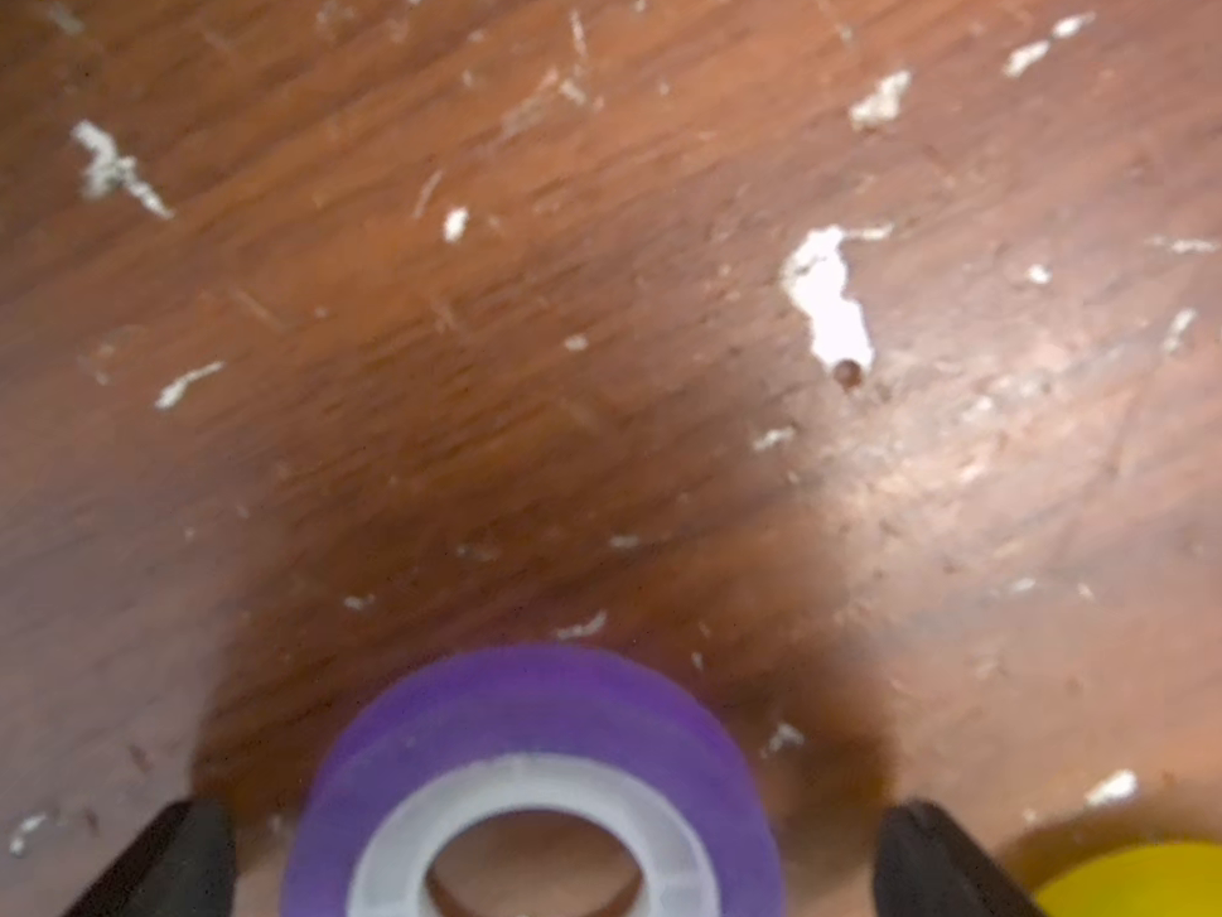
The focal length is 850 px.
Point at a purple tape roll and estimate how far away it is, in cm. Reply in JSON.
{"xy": [521, 728], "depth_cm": 8.1}
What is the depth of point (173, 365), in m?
0.08
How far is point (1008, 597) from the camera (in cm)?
9.3
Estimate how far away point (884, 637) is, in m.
0.09
